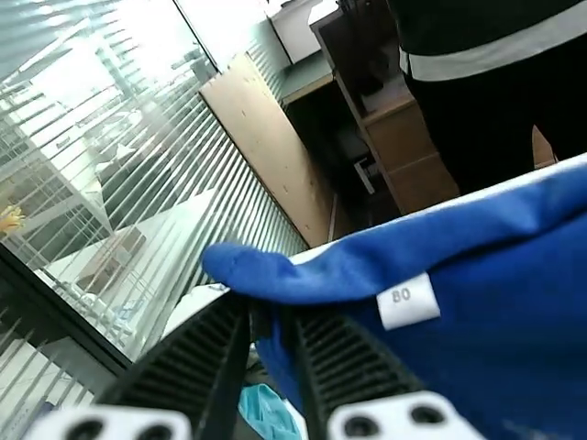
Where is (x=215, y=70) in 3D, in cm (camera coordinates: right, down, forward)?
(-30.1, -59.4, 163.1)

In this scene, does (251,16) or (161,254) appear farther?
(251,16)

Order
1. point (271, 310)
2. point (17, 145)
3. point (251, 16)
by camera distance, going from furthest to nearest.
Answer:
point (251, 16) > point (17, 145) > point (271, 310)

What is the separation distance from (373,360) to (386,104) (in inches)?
59.97

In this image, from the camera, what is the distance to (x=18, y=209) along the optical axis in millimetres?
769

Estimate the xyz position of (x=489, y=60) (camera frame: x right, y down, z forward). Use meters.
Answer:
(0.365, -0.300, 0.773)

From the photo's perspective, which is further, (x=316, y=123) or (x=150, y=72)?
(x=316, y=123)

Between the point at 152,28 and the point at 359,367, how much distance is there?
1.514 meters

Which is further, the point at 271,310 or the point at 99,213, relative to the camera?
the point at 99,213

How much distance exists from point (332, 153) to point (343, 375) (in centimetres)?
233.4

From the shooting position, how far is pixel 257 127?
170.7 cm

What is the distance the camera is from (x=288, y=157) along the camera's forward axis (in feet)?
6.111

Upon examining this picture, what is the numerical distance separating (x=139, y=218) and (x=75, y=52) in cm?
44.3

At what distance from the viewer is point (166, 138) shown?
123.3cm

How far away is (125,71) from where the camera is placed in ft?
3.856

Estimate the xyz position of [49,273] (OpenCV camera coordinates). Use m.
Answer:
(-0.456, 0.098, 0.782)

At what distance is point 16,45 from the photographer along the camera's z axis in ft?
2.902

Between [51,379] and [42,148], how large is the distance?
0.465m

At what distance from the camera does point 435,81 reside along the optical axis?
0.858 m

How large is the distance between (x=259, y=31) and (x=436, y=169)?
1302 mm

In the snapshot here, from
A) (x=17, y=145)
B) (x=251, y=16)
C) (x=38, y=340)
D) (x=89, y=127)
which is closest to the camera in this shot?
(x=38, y=340)

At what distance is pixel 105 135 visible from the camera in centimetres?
103.1

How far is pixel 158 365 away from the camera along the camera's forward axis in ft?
0.295
